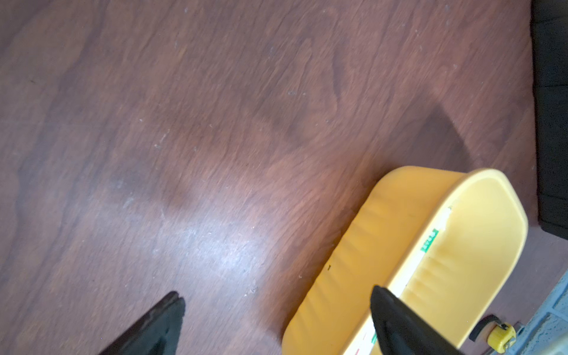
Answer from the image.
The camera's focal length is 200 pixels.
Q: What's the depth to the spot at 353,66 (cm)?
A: 14.5 cm
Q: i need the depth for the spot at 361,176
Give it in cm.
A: 17.5 cm
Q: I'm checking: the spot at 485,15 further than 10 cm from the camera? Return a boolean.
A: True
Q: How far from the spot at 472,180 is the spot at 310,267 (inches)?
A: 5.4 in
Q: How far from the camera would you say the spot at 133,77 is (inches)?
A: 4.0 in
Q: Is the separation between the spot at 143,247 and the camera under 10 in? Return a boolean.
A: True
